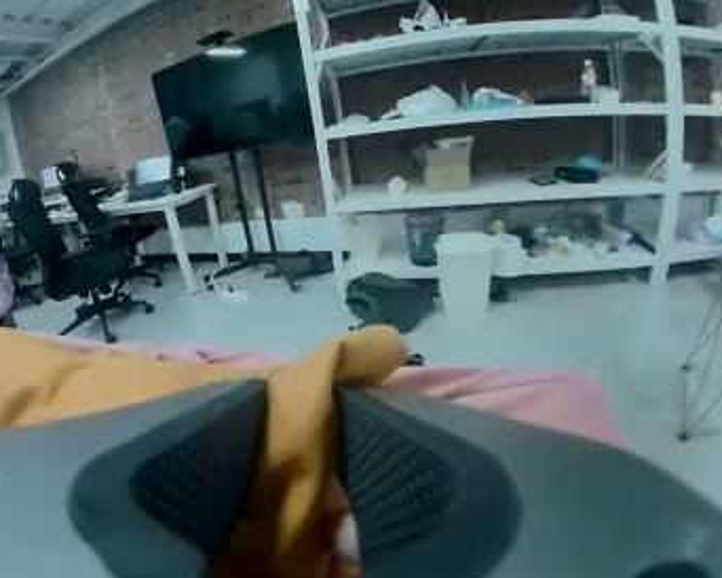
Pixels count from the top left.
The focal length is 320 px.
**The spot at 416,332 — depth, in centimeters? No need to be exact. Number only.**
168

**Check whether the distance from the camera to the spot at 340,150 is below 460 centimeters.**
yes

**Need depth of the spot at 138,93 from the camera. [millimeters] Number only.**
2090

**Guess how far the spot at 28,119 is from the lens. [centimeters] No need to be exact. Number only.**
232

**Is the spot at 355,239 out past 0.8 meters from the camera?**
yes

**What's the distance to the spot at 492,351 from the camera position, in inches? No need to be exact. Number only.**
60

